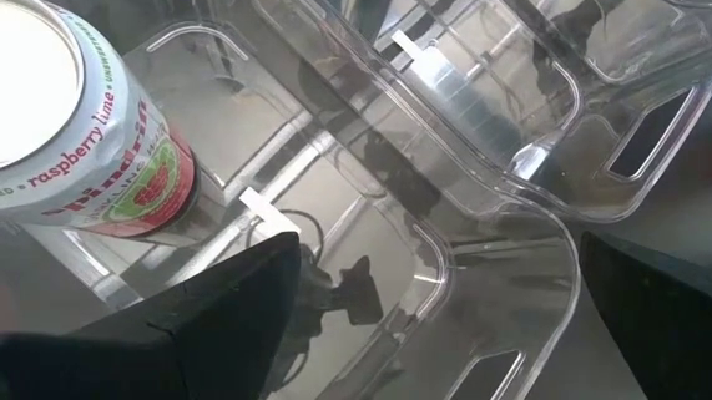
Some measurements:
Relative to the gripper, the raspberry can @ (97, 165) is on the left.
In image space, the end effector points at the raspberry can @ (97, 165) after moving up.
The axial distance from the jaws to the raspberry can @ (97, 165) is 1.5 cm.
